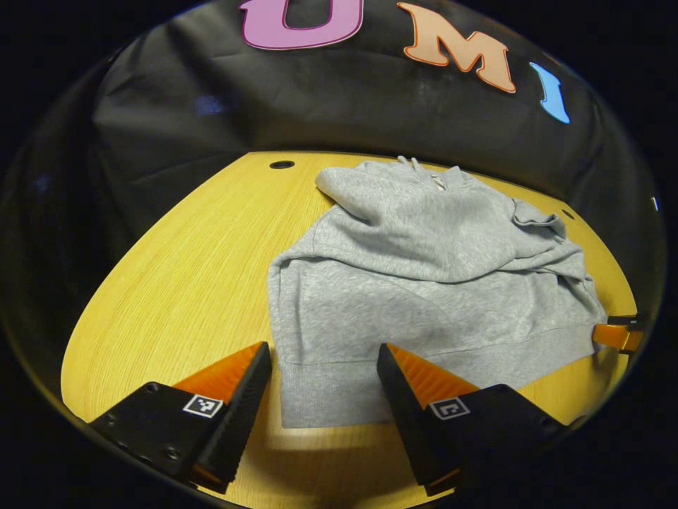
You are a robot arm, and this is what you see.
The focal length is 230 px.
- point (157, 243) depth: 228 mm
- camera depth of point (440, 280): 197 mm
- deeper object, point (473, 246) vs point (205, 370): point (473, 246)
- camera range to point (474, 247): 209 mm
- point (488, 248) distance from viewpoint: 207 mm
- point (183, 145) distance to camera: 413 mm
